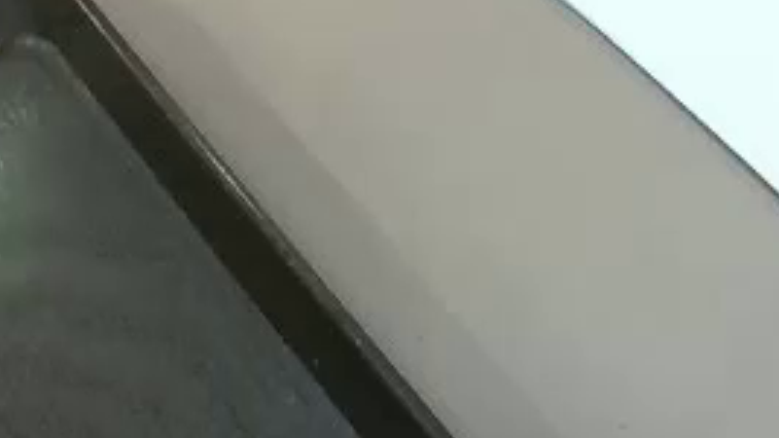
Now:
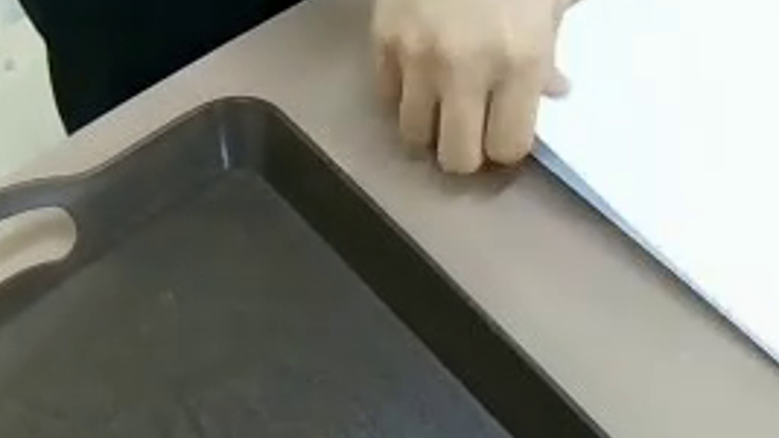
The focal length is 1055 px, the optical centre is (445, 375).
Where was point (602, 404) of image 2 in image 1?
[559, 402]
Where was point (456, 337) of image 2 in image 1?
[288, 308]
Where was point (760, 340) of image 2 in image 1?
out of view
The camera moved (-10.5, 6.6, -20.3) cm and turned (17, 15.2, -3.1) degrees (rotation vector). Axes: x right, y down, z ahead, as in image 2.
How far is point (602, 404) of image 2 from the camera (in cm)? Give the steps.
In image 1: (559, 402)
Lens distortion: small
Corrected for the turn = (559, 402) rotated by (-17, -15.2, 3.1) degrees = (263, 729)
Parallax in x = 263 − 602 = -339 px
Pixels from centre = 263 − 445 = -182 px
Depth = (focal length × move right − pixels from centre × move ahead) / parallax = (1055 × (-10.5) − (-182) × (-20.3)) / (-339) = (-11077.5 − 3694.6) / (-339) = -14772.1 / (-339) = 43.6 cm
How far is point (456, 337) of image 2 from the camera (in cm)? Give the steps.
In image 1: (288, 308)
Lens distortion: small
Corrected for the turn = (288, 308) rotated by (-17, -15.2, 3.1) degrees = (-32, 617)
Parallax in x = -32 − 456 = -488 px
Pixels from centre = -32 − 445 = -477 px
Depth = (focal length × move right − pixels from centre × move ahead) / parallax = (1055 × (-10.5) − (-477) × (-20.3)) / (-488) = (-11077.5 − 9683.1) / (-488) = -20760.6 / (-488) = 42.5 cm
